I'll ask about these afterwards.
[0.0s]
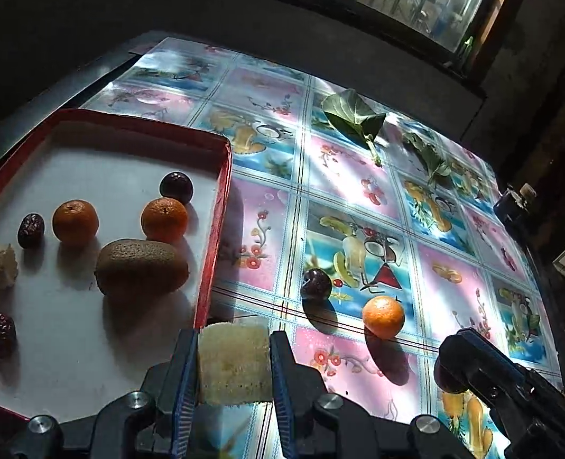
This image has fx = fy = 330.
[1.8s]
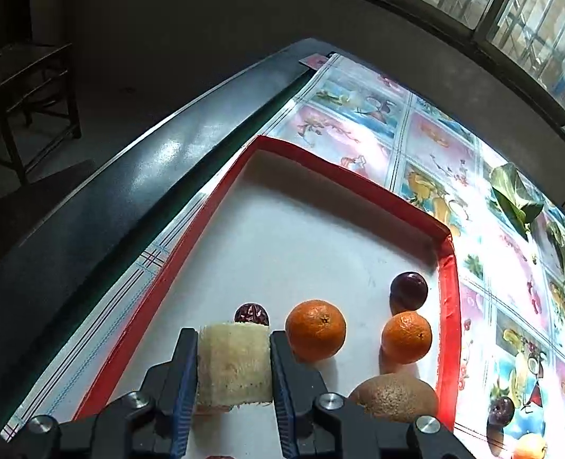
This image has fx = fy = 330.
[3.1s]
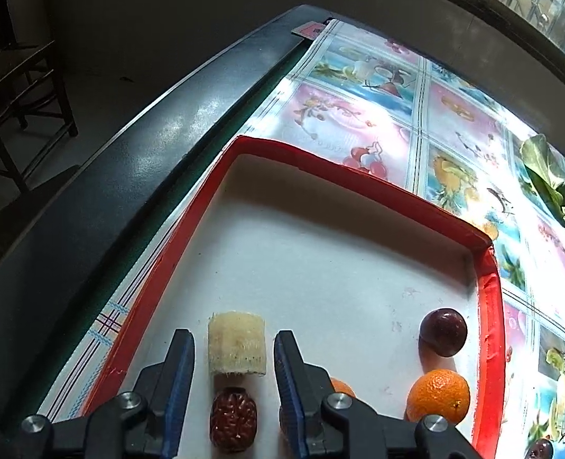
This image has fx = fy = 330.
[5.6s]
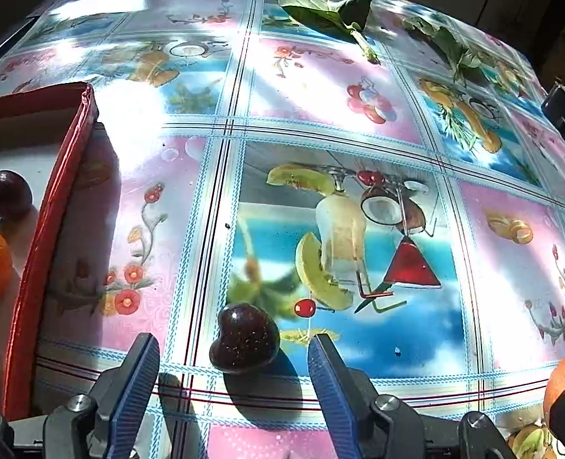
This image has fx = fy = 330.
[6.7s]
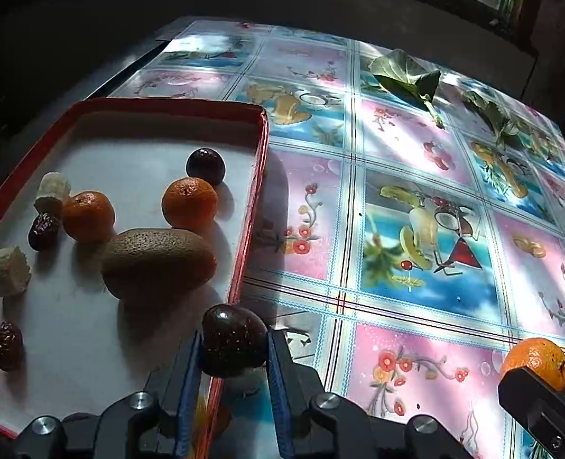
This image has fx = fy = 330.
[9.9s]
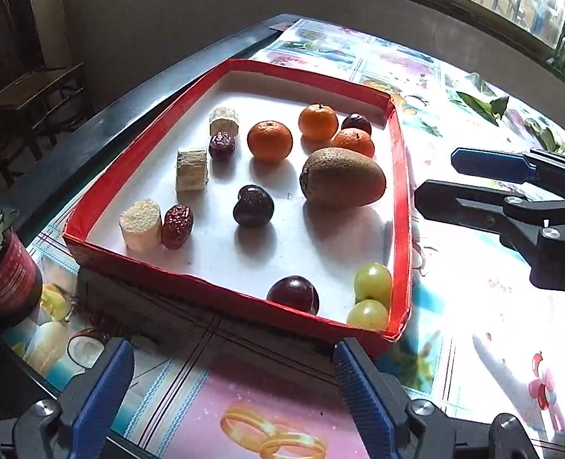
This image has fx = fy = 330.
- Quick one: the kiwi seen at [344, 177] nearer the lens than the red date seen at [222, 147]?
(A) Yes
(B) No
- A
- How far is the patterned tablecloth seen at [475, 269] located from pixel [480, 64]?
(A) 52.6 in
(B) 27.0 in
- A
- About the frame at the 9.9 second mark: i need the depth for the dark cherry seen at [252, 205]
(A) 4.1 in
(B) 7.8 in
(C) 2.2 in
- B
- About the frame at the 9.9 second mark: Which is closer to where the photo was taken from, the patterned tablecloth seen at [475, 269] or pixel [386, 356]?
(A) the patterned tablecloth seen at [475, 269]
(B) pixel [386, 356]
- B
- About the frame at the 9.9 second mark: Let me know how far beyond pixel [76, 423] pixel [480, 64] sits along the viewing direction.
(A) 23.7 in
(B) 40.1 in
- B
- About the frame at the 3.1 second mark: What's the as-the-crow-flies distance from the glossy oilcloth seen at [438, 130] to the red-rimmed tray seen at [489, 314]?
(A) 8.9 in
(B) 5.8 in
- A
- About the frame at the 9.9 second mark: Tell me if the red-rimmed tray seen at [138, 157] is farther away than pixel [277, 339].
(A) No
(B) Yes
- B
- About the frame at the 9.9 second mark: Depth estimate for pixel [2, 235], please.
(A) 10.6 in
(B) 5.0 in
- B
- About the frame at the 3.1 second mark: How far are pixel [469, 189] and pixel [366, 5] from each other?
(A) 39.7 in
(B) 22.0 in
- A
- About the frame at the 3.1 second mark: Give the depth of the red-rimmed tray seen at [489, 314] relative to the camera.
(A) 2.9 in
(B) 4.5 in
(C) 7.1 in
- C
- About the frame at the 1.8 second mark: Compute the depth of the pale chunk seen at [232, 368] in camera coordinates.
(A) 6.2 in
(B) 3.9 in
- B
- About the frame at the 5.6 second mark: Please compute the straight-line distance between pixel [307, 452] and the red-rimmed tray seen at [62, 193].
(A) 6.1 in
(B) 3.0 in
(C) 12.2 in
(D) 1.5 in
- A
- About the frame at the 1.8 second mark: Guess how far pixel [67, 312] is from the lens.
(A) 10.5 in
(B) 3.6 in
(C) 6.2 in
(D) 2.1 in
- C
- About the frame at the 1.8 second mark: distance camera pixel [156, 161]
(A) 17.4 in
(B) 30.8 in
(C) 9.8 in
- C
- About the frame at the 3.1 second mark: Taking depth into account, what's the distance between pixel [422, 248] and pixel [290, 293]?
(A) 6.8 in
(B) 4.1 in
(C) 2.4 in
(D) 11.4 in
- B
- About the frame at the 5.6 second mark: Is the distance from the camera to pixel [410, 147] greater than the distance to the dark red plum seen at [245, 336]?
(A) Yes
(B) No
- A
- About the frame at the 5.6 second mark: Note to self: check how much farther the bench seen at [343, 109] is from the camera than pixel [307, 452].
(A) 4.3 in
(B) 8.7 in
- A
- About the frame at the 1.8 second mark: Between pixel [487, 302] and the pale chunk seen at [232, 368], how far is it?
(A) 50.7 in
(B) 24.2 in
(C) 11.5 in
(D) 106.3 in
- C
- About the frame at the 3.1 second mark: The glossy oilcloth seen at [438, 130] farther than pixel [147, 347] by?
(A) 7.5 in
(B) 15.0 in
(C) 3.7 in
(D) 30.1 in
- A
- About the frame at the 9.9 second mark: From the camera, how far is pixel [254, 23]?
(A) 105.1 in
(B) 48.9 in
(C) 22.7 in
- B
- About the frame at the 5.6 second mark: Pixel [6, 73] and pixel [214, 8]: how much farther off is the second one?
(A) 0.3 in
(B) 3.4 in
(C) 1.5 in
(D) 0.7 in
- B
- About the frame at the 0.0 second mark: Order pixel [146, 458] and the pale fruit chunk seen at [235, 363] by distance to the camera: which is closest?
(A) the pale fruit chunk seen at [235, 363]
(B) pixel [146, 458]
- B
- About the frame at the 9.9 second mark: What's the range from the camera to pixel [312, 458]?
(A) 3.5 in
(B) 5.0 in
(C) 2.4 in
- B
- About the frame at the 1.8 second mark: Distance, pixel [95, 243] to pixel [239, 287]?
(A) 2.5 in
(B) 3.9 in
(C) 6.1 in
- B
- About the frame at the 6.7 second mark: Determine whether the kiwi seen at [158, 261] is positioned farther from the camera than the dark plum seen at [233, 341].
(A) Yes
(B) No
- A
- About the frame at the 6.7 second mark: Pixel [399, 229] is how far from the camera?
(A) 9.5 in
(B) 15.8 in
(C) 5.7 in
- A
